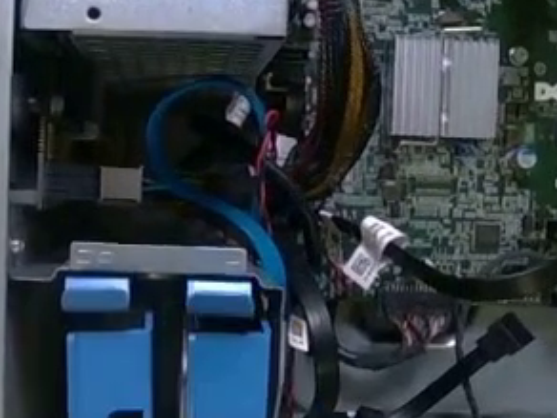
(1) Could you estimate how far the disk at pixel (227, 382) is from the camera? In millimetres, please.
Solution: Roughly 188 millimetres from the viewpoint.
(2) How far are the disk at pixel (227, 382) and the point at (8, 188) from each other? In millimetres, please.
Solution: 72 millimetres or so.
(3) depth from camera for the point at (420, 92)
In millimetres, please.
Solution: It's about 324 millimetres away.
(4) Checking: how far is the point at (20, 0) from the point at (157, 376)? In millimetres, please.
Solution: roughly 99 millimetres
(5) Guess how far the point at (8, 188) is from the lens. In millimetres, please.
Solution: Depth: 166 millimetres.
